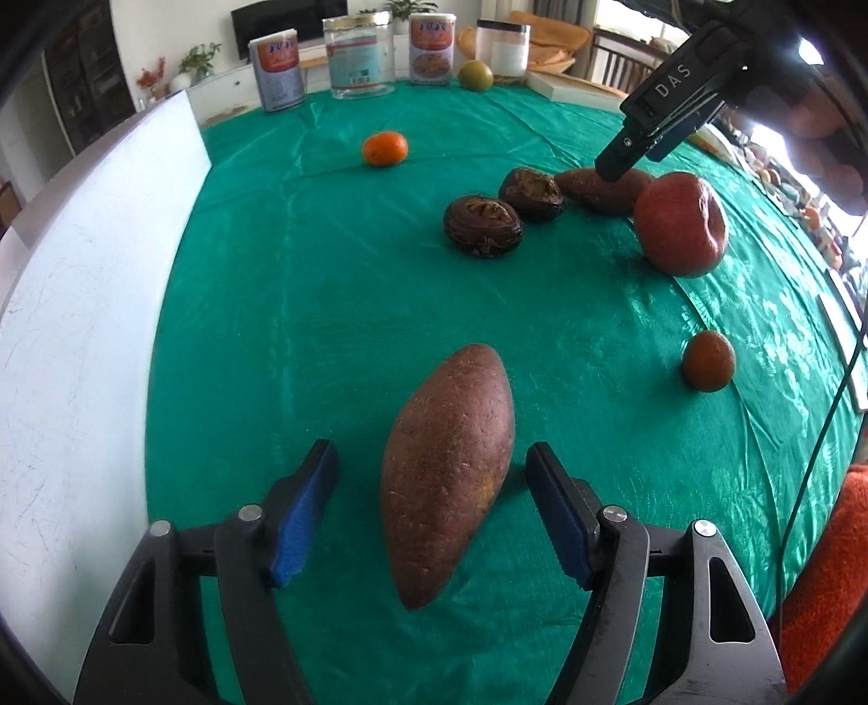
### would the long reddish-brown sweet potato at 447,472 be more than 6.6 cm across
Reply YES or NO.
NO

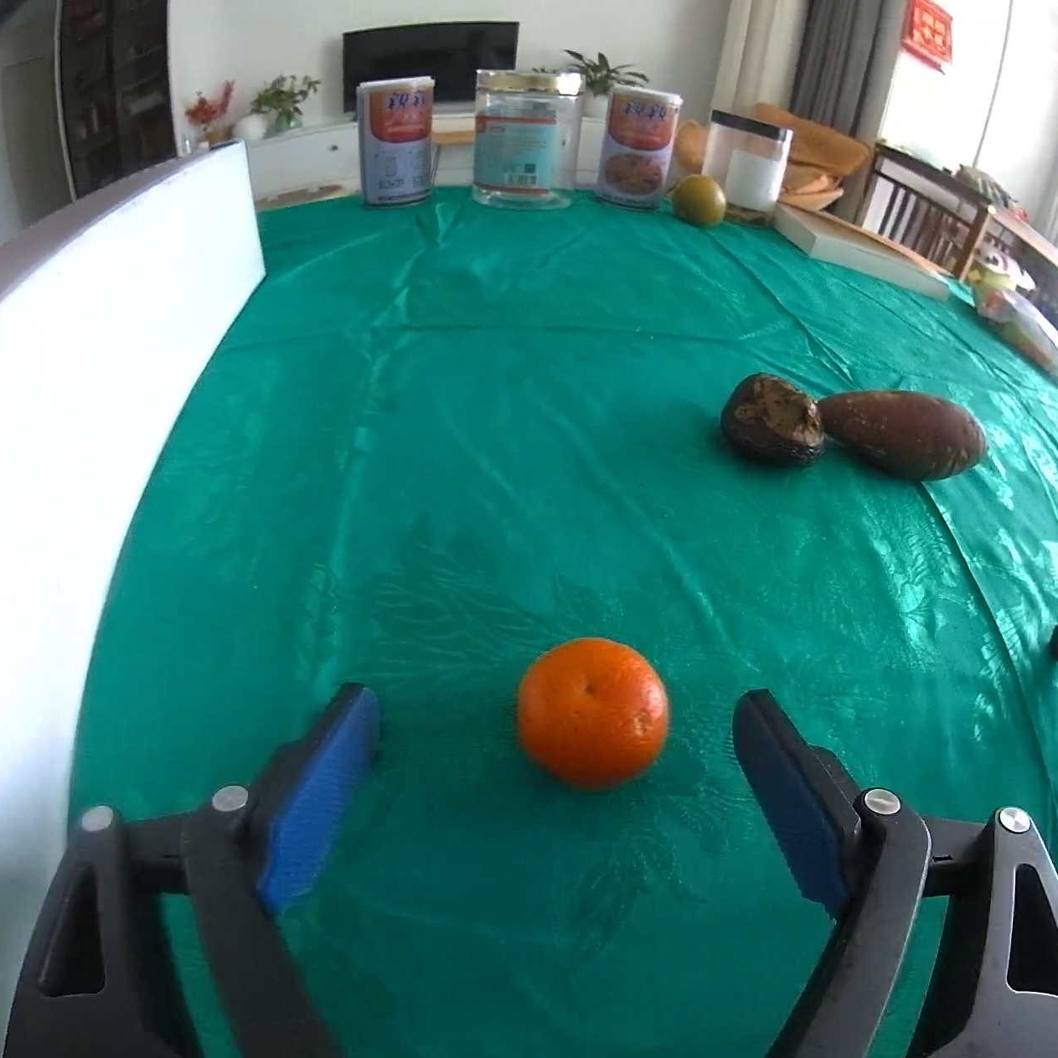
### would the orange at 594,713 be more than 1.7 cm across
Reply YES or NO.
YES

